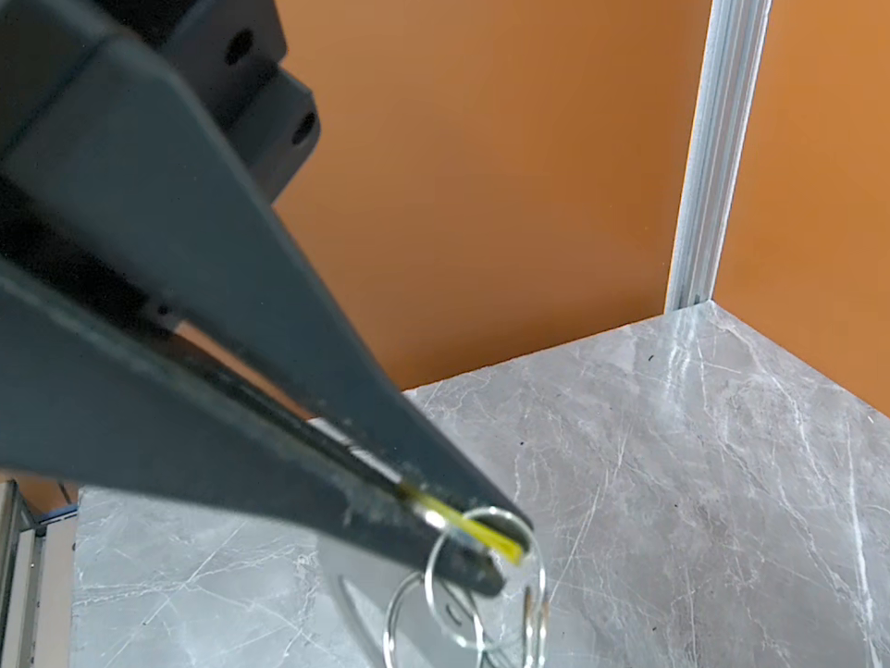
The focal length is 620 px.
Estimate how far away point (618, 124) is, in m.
0.657
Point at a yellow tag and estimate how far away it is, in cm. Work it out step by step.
Position in the image: (506, 548)
Endpoints: (406, 486), (522, 557)
Span in the image = √((522 − 406)² + (557 − 486)²) = 136 px
Actual span ≈ 2.1 cm
Depth = focal length × actual span ÷ span in the image = 620 × 2.1 ÷ 136 = 9.6 cm
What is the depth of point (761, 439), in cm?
59.2
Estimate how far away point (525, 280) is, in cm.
69.2
